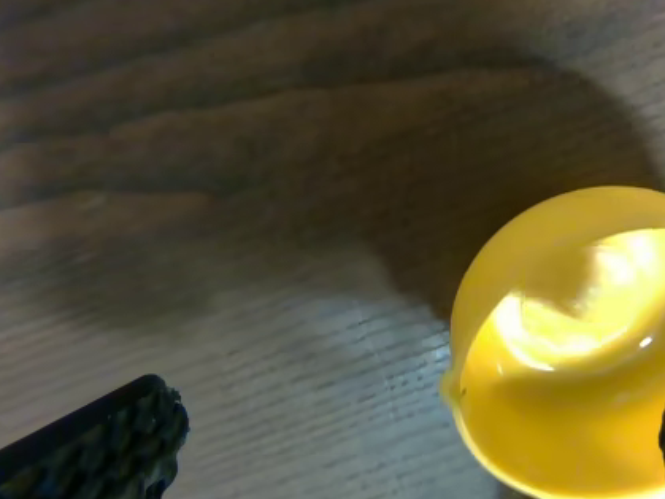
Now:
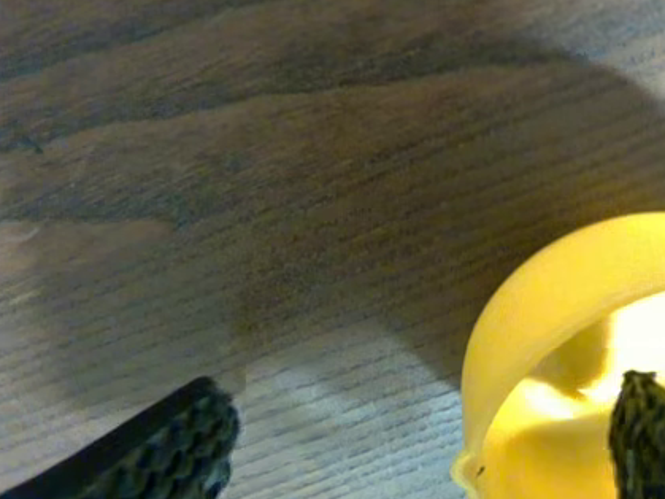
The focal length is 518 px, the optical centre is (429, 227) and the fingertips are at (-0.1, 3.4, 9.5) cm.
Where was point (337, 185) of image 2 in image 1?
[349, 166]
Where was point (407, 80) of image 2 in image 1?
[409, 79]
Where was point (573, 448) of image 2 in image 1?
[546, 390]
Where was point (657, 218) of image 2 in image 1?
[613, 188]
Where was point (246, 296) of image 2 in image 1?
[272, 259]
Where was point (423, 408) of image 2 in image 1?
[421, 360]
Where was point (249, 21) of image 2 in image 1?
[280, 31]
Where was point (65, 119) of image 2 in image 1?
[129, 108]
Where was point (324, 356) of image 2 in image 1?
[336, 313]
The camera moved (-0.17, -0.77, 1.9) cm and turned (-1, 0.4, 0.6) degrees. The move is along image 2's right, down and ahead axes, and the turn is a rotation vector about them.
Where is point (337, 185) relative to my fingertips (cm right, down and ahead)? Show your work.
In image 1: (349, 166)
Lens distortion: small
Without the rotation = (349, 166) rotated by (1, -0.4, -0.6) degrees = (344, 158)
Shift in y = 158 - 185 = -27 px
Pixels from centre = 158 - 227 = -69 px
Depth = (focal length * move down - pixels from centre * move ahead) / shift = (518 * (-0.77) - (-69) * 1.9) / (-27) = (-398.86 - (-131.1)) / (-27) = -267.76 / (-27) = 9.9 cm
Right of the camera = (x - centre x) * depth / focal length = (337 - 429) * 9.9 / 518 = -1.8 cm
Down from the camera = (y - centre y) * depth / focal length = (185 - 227) * 9.9 / 518 = -0.8 cm
Offset = (right, down, depth) - fingertips = (-1.8, -0.8, 9.9) - (-0.1, 3.4, 9.5) = (-1.7, -4.2, 0.4) cm
Would the fingertips close on that exact spot? no
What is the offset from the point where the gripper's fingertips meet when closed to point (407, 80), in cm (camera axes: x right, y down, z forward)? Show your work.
In image 1: (409, 79)
Lens distortion: small
Without the rotation = (409, 79) rotated by (1, -0.4, -0.6) degrees = (404, 69)
Shift in y = 69 - 80 = -11 px
Pixels from centre = 69 - 227 = -158 px
Depth = (focal length * move down - pixels from centre * move ahead) / shift = (518 * (-0.77) - (-158) * 1.9) / (-11) = (-398.86 - (-300.2)) / (-11) = -98.66 / (-11) = 9.0 cm
Right of the camera = (x - centre x) * depth / focal length = (407 - 429) * 9.0 / 518 = -0.4 cm
Down from the camera = (y - centre y) * depth / focal length = (80 - 227) * 9.0 / 518 = -2.6 cm
Offset = (right, down, depth) - fingertips = (-0.4, -2.6, 9.0) - (-0.1, 3.4, 9.5) = (-0.3, -6.0, -0.5) cm
Would the fingertips close on that exact spot? no
